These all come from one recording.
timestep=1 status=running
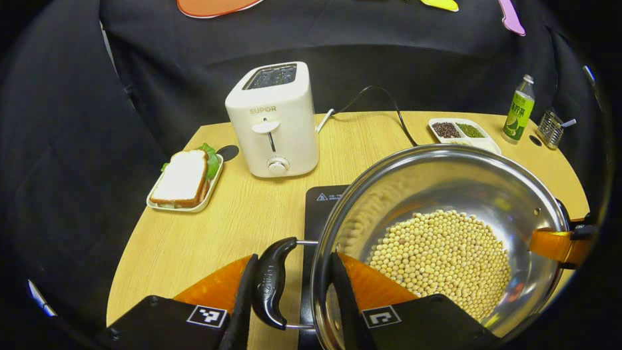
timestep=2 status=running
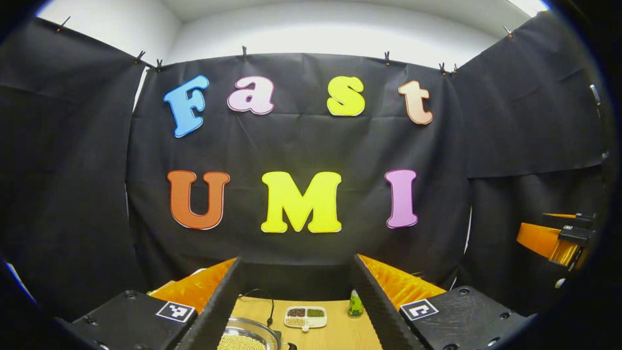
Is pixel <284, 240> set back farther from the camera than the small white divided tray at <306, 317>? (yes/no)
Yes
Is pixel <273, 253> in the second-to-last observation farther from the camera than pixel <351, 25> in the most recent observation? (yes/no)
No
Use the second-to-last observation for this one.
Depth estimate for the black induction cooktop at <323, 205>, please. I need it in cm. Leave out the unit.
24.7
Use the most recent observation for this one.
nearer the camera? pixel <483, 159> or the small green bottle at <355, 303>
small green bottle at <355, 303>
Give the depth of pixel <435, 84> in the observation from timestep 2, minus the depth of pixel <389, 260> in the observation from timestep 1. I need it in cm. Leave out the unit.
81.7
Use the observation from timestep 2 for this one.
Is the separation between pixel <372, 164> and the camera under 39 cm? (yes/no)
No
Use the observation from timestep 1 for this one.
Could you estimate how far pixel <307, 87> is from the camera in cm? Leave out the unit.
25.7
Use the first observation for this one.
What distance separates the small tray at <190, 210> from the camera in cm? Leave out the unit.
28.3
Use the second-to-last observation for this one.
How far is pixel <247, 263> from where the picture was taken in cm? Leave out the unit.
12.5
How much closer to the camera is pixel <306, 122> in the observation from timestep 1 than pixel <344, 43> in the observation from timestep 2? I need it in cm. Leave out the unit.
76.0
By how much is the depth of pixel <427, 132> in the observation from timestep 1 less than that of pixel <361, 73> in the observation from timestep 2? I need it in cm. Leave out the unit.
54.6
